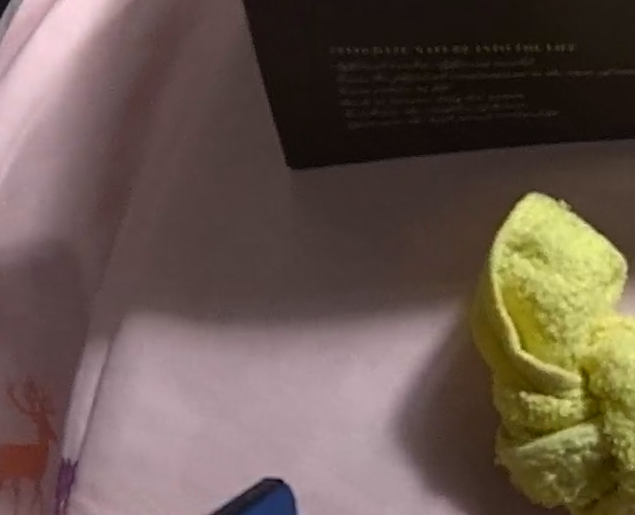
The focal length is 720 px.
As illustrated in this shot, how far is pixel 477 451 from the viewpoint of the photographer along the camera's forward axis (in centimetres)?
21.1

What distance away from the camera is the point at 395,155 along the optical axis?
27.4 centimetres

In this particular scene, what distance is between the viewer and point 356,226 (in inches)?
10.37

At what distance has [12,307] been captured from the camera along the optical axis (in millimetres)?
325

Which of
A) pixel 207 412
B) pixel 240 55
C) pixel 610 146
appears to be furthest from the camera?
pixel 240 55

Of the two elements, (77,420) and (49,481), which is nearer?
(77,420)

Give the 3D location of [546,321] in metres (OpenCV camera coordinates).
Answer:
(0.061, 0.017, 0.183)

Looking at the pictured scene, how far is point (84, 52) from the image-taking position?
0.370 m

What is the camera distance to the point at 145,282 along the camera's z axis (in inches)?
10.57

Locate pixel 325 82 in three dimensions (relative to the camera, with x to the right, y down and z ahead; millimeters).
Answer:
(1, -59, 239)

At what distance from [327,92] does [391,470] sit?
127 millimetres

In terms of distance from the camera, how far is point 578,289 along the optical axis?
0.185 meters

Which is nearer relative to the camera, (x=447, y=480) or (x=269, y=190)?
(x=447, y=480)

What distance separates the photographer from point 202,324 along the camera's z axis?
0.253 metres

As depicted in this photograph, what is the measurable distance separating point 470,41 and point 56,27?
0.890 ft

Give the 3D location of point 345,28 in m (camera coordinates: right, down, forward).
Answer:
(0.006, -0.071, 0.215)

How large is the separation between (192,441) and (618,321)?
14.1 centimetres

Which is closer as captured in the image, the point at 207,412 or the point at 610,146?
the point at 207,412

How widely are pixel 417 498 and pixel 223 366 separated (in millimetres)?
80

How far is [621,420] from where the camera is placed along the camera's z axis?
0.542 ft

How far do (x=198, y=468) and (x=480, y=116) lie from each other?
15.5cm

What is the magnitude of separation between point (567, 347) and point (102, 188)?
22.3cm

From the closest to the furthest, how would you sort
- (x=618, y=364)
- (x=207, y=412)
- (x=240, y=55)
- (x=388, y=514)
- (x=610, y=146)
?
(x=618, y=364)
(x=388, y=514)
(x=207, y=412)
(x=610, y=146)
(x=240, y=55)
